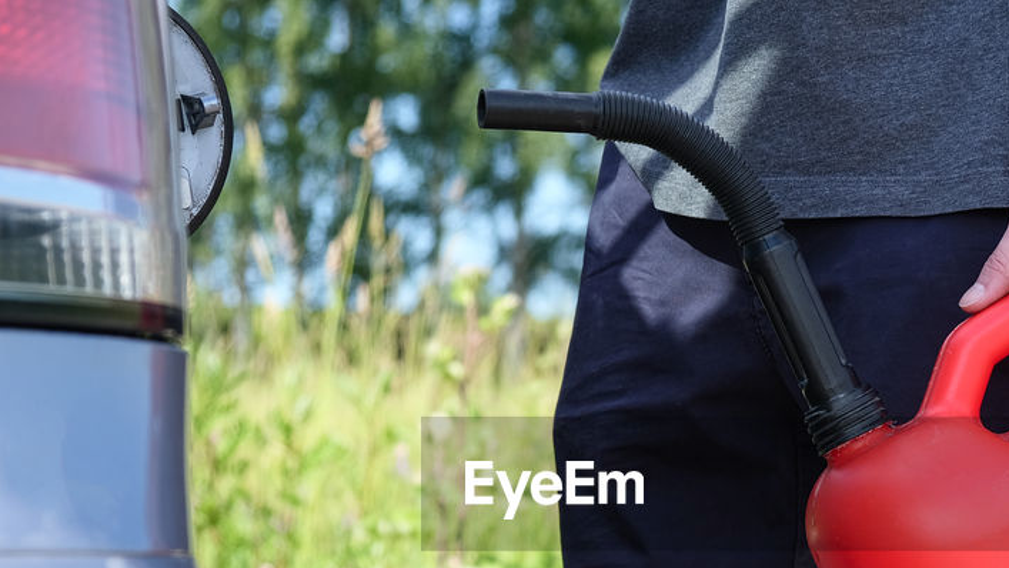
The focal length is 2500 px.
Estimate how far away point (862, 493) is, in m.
1.37
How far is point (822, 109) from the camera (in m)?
1.55
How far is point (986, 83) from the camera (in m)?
1.52
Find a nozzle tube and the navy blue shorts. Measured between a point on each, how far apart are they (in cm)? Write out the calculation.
Nozzle tube: pixel (747, 221), depth ~ 146.3 cm
Navy blue shorts: pixel (741, 416), depth ~ 157.5 cm
Offset across the image ~ 11.0 cm
Depth offset = 157.5 - 146.3 = 11.2 cm
Total distance = sqrt(offset across the image**2 + depth offset**2) = sqrt(11.0**2 + 11.2**2) = 15.7 cm
